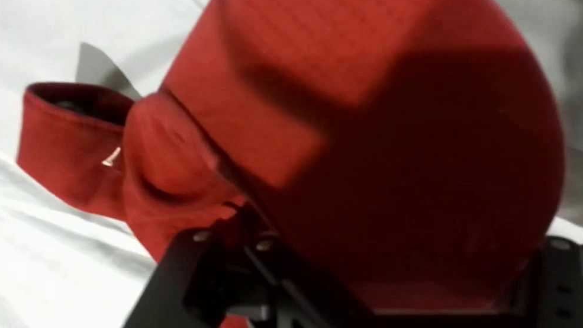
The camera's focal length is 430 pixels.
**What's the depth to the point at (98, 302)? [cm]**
~31.5 centimetres

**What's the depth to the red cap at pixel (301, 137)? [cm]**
~13.1 centimetres

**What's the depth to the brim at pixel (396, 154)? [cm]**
~12.5 centimetres

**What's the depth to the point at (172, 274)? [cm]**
~10.8 centimetres

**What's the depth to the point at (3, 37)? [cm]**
~24.7 centimetres

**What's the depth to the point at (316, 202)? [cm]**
~13.1 centimetres

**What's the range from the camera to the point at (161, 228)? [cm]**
~16.2 centimetres

